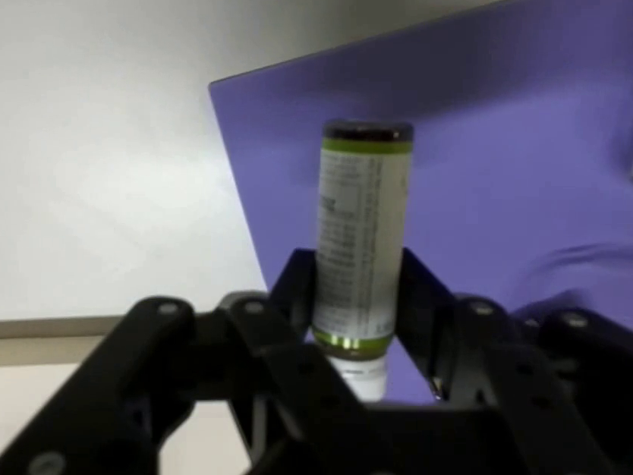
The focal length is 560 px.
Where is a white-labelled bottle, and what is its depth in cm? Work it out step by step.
Position in the image: (361, 202)
Opposite edges: (316, 256), (400, 263)
Span in the image = sqrt((400 - 316)^2 + (263 - 256)^2) = 84 px
Physical span: about 2.3 cm
Depth = focal length * physical span / span in the image = 560 * 2.3 / 84 = 15.3 cm
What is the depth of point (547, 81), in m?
0.239
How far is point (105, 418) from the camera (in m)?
0.089
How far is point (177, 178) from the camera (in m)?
0.258
